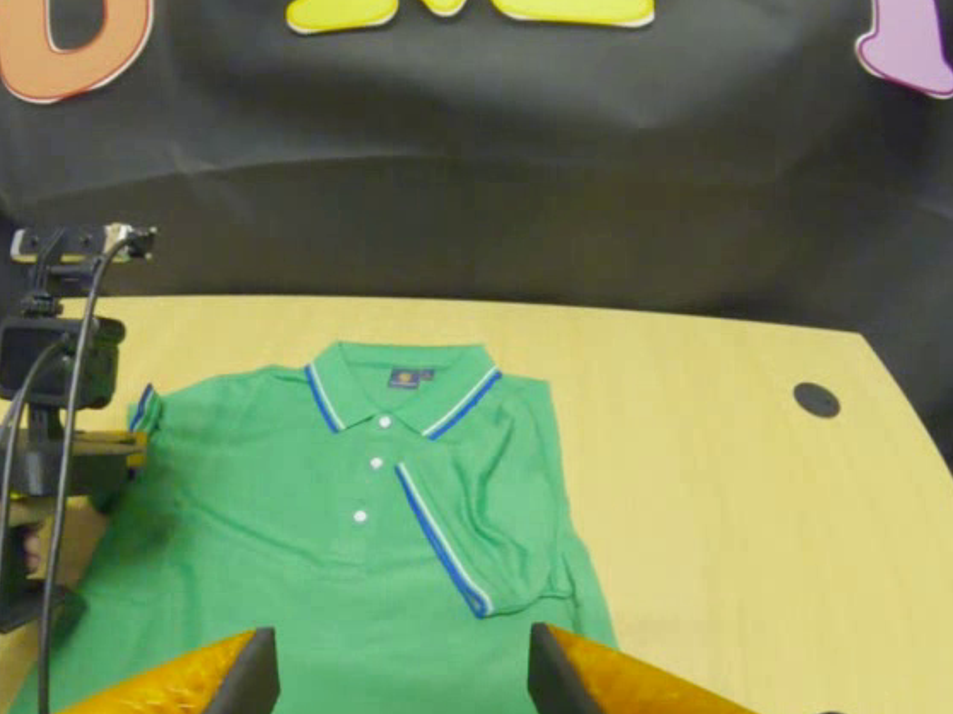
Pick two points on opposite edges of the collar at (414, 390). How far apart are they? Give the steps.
True size ≈ 15.9 cm
Endpoints: (311, 388), (485, 392)
Size in pixels = √((485 − 311)² + (392 − 388)²) = 174 px
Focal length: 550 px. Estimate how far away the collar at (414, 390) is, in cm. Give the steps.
Distance = focal length × true size ÷ size in pixels = 550 × 15.9 ÷ 174 = 50.3 cm
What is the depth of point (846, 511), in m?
0.334
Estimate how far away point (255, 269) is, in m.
0.649
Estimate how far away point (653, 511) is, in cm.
37.0
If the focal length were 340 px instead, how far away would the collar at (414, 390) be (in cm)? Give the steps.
Distance = focal length × true size ÷ size in pixels = 340 × 15.9 ÷ 174 = 31.1 cm
